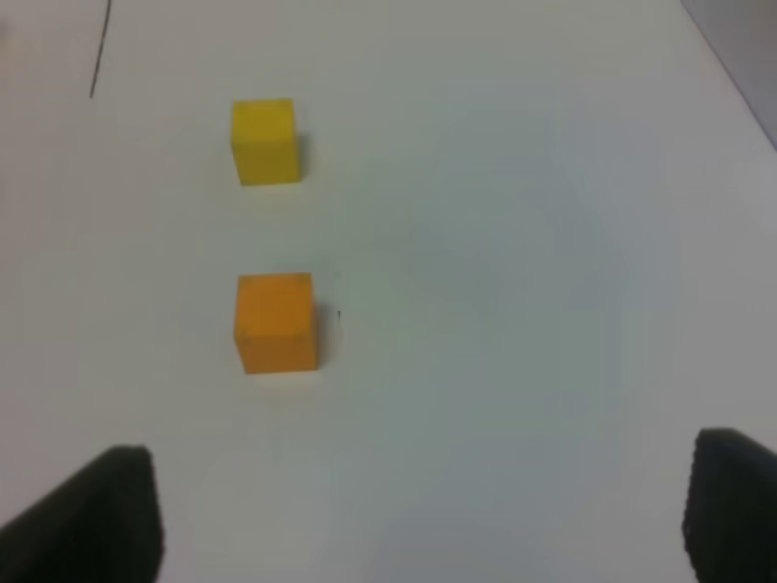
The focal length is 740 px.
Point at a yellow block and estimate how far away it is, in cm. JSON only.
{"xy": [265, 154], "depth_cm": 48.3}
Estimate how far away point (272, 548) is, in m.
0.353
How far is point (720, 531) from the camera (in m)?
0.109
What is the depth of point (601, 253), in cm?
47.1
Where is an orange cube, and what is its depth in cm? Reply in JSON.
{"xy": [276, 306], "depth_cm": 39.0}
